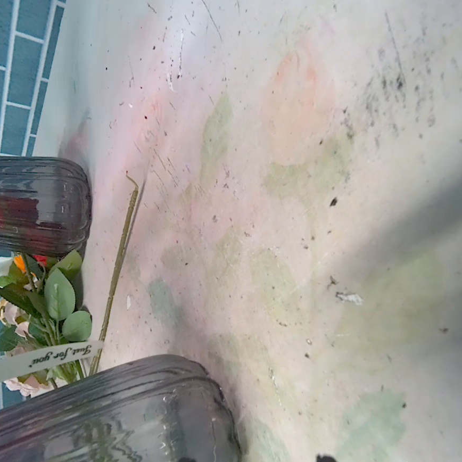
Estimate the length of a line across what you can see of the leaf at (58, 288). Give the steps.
True span ≈ 5.3 cm
Opposite edges: (56, 269), (63, 318)
Apparent span = √((63 - 56)² + (318 - 269)²) = 49 px
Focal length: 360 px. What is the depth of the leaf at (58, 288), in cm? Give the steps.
Distance from the camera = focal length · true span / apparent span = 360 · 5.3 / 49 = 38.9 cm
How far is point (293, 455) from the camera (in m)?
0.17
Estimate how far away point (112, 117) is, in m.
0.35
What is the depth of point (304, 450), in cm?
16.3
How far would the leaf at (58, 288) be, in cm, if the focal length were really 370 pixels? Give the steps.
Distance from the camera = focal length · true span / apparent span = 370 · 5.3 / 49 = 40.0 cm
